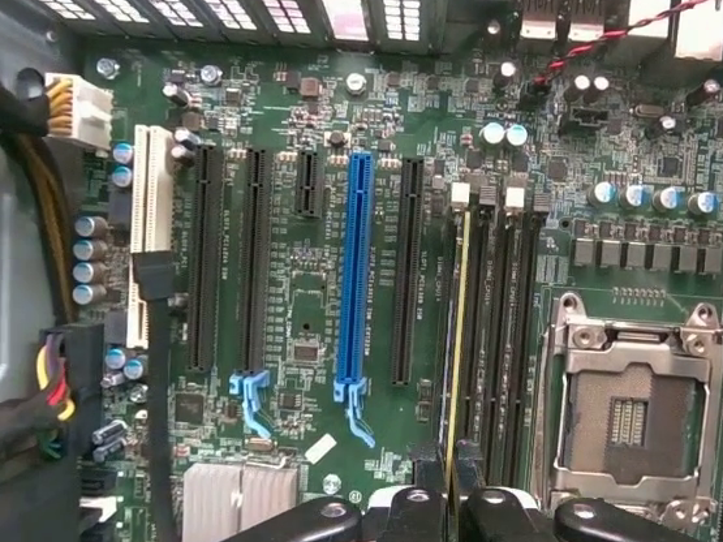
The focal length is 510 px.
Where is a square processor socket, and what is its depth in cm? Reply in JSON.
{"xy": [644, 383], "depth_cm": 20.9}
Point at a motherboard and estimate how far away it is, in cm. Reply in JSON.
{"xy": [433, 250], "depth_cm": 20.9}
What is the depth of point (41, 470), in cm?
17.4
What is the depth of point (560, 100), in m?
0.206
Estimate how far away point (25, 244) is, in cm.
19.1
